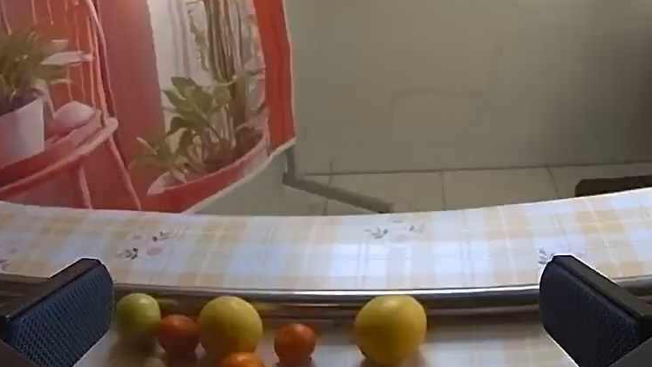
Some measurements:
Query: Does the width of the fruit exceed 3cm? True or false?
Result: true
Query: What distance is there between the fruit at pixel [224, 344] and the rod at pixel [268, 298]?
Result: 7.3cm
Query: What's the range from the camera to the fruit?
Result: 51.4cm
